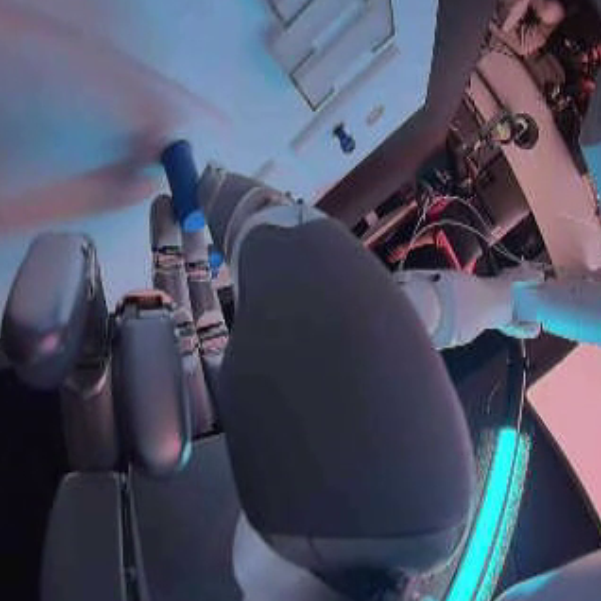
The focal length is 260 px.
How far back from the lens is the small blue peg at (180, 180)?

approx. 112 millimeters

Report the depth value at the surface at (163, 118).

approx. 100 millimeters

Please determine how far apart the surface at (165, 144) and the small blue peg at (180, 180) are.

approx. 24 millimeters

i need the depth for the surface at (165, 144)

approx. 114 millimeters

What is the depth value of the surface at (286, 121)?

approx. 166 millimeters

